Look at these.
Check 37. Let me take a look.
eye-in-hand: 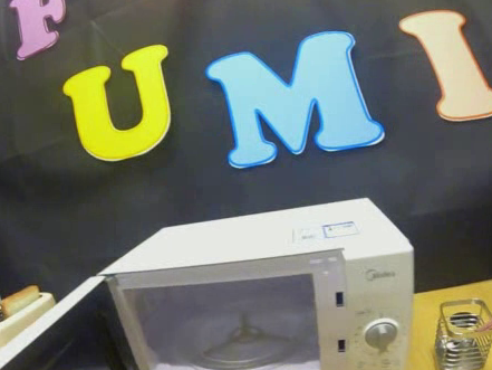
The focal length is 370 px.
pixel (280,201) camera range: 822 millimetres
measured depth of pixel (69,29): 919 millimetres
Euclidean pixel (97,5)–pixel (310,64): 654 millimetres
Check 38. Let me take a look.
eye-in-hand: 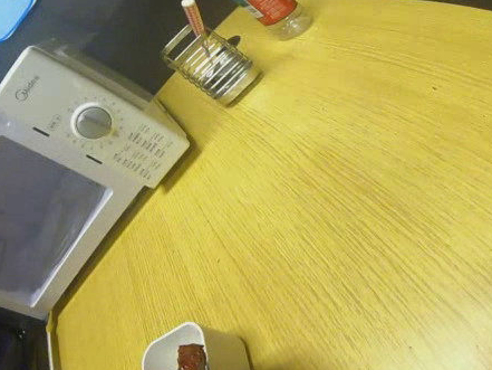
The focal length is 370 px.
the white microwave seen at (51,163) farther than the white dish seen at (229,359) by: 207 millimetres
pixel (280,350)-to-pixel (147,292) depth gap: 139 millimetres
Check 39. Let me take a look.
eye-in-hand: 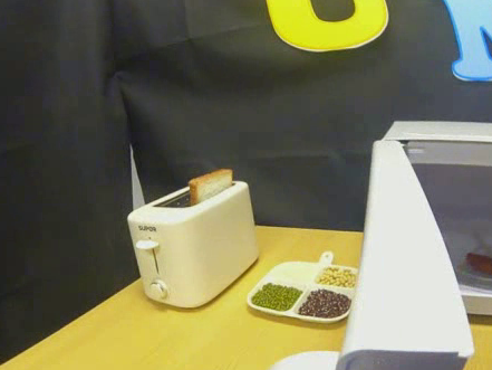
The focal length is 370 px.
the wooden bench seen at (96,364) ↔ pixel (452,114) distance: 827 millimetres
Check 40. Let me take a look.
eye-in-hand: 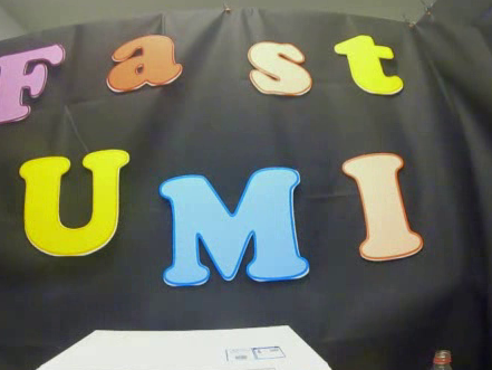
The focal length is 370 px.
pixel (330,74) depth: 1069 millimetres
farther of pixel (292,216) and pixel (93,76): Pixel (93,76)
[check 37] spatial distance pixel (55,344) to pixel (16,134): 884 millimetres
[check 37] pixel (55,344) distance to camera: 307 millimetres
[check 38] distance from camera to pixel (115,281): 422 millimetres
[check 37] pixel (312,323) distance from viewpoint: 514 millimetres
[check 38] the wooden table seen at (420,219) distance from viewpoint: 216 millimetres
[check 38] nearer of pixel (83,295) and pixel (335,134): Pixel (335,134)
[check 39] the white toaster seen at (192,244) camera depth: 484 millimetres
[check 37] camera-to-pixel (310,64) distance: 783 millimetres
